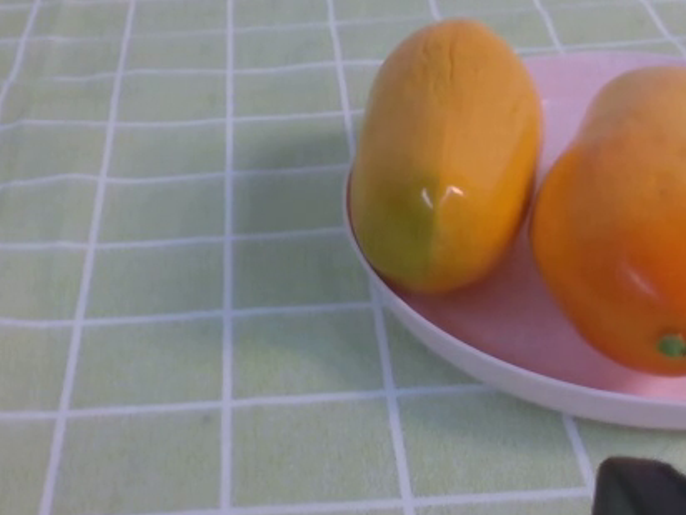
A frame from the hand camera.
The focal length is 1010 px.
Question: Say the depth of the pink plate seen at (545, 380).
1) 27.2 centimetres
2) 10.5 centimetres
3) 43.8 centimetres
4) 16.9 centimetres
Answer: 1) 27.2 centimetres

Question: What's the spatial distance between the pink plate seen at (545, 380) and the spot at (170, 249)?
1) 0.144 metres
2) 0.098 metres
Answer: 1) 0.144 metres

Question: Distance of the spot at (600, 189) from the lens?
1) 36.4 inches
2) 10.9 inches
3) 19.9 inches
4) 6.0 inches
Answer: 2) 10.9 inches

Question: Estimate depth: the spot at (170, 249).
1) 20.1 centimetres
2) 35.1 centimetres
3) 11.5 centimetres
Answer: 2) 35.1 centimetres

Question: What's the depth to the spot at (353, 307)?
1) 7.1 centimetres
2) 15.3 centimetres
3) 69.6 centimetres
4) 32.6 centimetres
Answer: 4) 32.6 centimetres

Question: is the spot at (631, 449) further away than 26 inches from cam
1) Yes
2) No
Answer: 2) No

